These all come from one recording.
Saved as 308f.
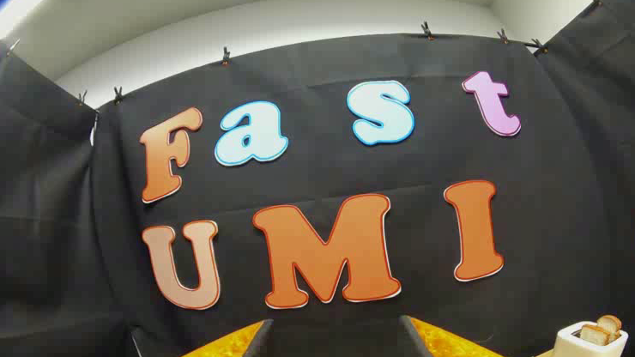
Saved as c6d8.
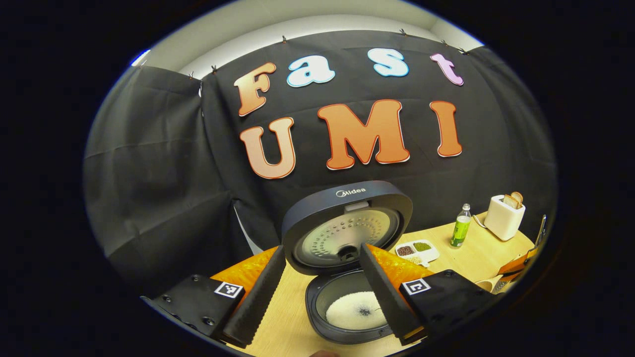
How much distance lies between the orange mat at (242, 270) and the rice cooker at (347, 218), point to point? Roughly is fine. ~160 millimeters
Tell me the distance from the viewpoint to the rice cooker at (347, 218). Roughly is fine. ~216 millimeters
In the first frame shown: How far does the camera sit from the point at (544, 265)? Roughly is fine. ~518 millimeters
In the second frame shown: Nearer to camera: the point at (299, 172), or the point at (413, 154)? the point at (413, 154)
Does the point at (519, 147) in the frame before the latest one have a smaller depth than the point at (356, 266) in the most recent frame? no
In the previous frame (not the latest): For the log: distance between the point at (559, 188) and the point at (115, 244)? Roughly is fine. ~1492 millimeters
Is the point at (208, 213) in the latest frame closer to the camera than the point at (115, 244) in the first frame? yes
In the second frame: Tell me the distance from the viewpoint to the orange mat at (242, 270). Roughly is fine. ~90 millimeters
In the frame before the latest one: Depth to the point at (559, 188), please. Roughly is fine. ~576 millimeters
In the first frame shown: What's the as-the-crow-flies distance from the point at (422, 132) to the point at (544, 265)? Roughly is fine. ~547 millimeters
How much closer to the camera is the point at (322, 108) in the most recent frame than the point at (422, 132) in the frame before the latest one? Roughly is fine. 122 millimeters
